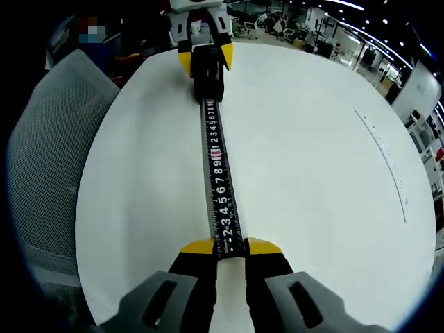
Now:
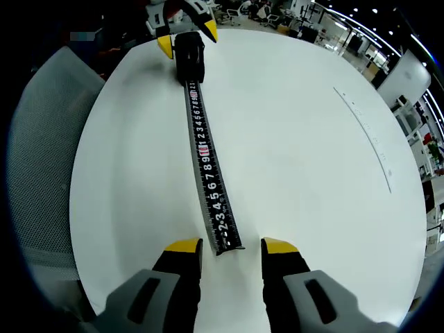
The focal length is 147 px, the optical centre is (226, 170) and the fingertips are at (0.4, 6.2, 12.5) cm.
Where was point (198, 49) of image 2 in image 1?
[218, 65]
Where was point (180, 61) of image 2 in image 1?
[197, 79]
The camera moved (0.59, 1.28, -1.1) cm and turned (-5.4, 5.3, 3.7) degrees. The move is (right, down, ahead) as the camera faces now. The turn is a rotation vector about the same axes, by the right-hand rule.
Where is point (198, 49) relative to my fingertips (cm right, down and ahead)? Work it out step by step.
Match in image 1: (218, 65)
Lens distortion: too large to triangulate
Depth ~ 16.6 cm
Right of the camera ~ -4.3 cm
Down from the camera ~ -18.5 cm
From the fingertips = (right, down, depth) - fingertips = (-4.3, -18.5, 16.6) - (0.4, 6.2, 12.5) = (-4.7, -24.7, 4.1) cm
Is that point where the fingertips would close? no
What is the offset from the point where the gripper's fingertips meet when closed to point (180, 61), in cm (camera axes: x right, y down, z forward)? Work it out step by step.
Match in image 1: (197, 79)
Lens distortion: too large to triangulate
Depth ~ 18.3 cm
Right of the camera ~ -7.7 cm
Down from the camera ~ -17.8 cm
From the fingertips = (right, down, depth) - fingertips = (-7.7, -17.8, 18.3) - (0.4, 6.2, 12.5) = (-8.1, -24.0, 5.8) cm
Is that point where the fingertips would close? no
